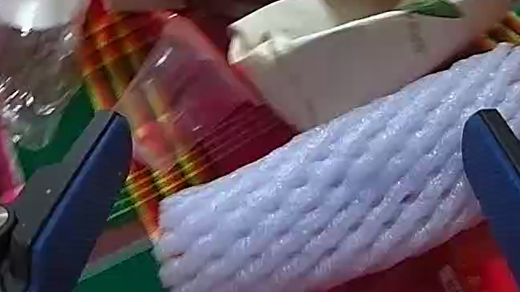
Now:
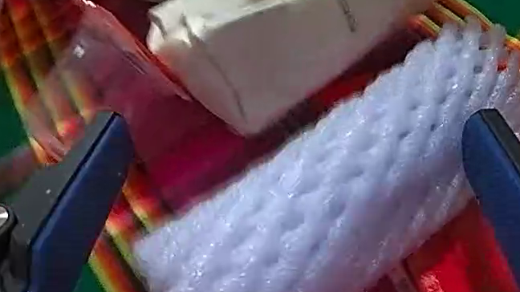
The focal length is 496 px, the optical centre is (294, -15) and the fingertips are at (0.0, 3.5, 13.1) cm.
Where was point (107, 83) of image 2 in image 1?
[184, 90]
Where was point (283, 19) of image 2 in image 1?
[359, 38]
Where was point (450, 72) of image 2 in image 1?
[482, 82]
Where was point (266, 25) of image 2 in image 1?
[342, 42]
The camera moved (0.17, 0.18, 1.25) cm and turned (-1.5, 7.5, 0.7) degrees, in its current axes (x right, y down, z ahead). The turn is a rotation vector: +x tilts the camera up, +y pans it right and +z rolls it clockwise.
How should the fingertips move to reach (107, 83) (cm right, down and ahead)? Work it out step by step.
Match in image 1: (184, 90)
Lens distortion: too large to triangulate
Depth by eye ≈ 16.1 cm
Right of the camera ≈ -6.5 cm
Down from the camera ≈ 3.4 cm
From the fingertips = (right, down, depth) - fingertips = (-6.5, 3.4, 16.1) - (0.0, 3.5, 13.1) = (-6.5, -0.1, 3.0) cm
Between the fingers? no
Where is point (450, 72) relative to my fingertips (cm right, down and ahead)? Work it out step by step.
Match in image 1: (482, 82)
Lens distortion: too large to triangulate
Depth by eye ≈ 13.2 cm
Right of the camera ≈ 4.3 cm
Down from the camera ≈ 2.4 cm
From the fingertips = (right, down, depth) - fingertips = (4.3, 2.4, 13.2) - (0.0, 3.5, 13.1) = (4.3, -1.1, 0.1) cm
Between the fingers? maybe
